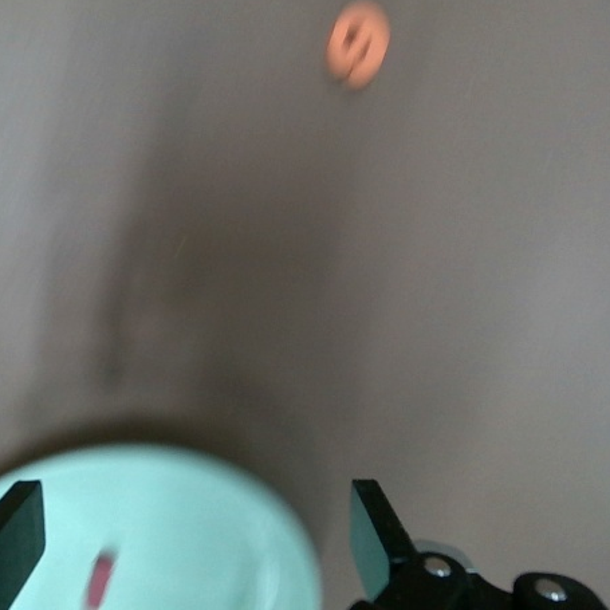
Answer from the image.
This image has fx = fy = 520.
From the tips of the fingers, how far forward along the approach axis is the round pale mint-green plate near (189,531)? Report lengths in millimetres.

78 mm

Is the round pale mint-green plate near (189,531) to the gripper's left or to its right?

Left

